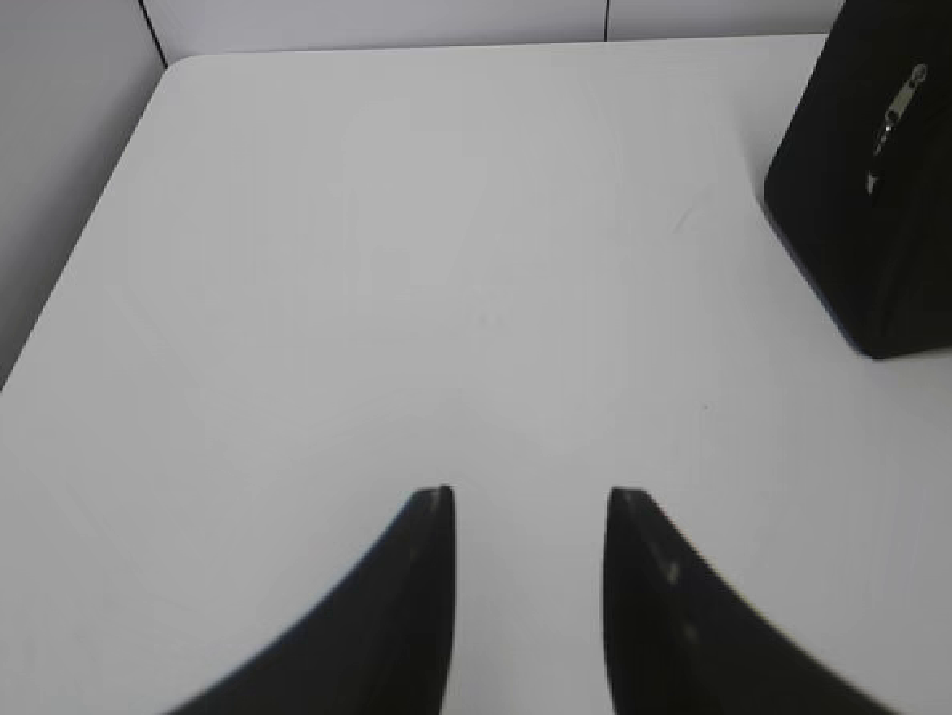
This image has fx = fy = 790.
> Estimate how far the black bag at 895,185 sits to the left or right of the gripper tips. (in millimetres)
183 mm right, roughly.
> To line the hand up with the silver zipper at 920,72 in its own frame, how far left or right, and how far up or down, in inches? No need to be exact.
Shift 7 in right and 2 in up.
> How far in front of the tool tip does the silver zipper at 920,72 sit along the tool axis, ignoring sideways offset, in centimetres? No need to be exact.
About 29 cm along the axis.
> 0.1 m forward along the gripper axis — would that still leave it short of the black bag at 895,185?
Yes.
